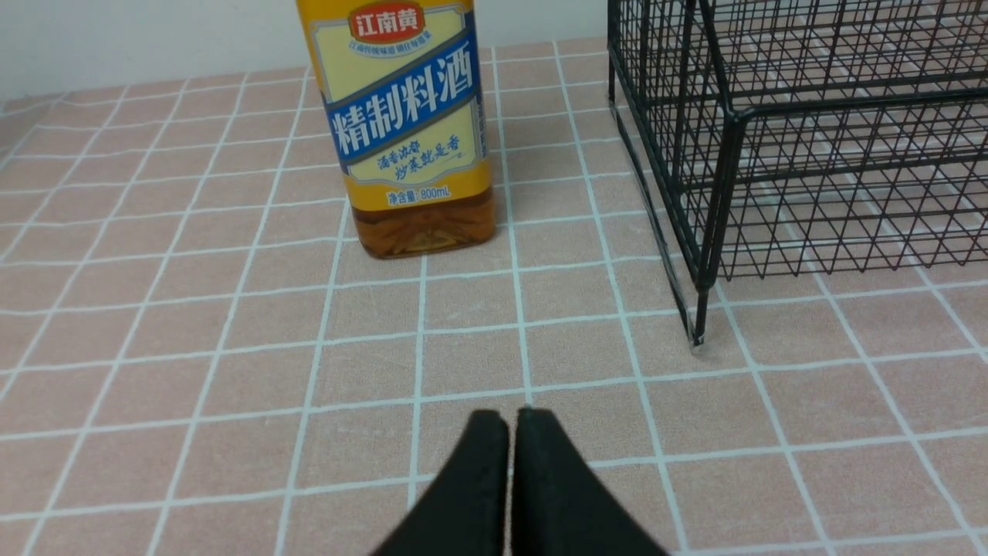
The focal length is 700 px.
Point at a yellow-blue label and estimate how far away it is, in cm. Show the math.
Location: (396, 60)
Edge pixels: (325, 107), (481, 89)
Size in pixels = sqrt((481 - 325)**2 + (107 - 89)**2) = 157 px
Physical size ~ 7.0 cm
Depth = focal length * physical size / size in pixels = 700 * 7.0 / 157 = 31.2 cm
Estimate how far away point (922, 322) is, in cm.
31.6
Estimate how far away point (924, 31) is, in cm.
51.8
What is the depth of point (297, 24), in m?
0.546
